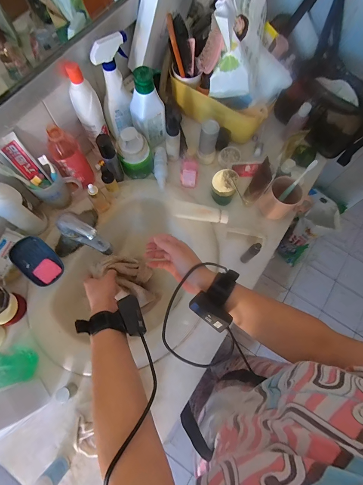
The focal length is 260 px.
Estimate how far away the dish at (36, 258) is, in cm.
58.0
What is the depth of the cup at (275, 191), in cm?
64.6
